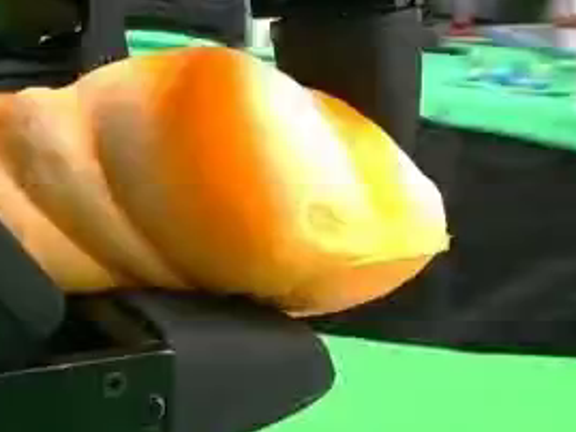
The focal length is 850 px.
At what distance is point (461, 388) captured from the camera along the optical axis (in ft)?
1.35

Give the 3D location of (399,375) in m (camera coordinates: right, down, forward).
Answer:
(0.054, 0.076, 0.418)

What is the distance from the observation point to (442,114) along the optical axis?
2.730ft

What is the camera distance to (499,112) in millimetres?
827

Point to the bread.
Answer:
(204,167)

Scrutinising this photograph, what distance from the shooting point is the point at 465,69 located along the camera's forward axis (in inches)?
39.22

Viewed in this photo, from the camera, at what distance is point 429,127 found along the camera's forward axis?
2.736 feet

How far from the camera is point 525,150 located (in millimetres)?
833

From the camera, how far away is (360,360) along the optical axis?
43.2 cm

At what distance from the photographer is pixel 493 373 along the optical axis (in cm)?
43.0
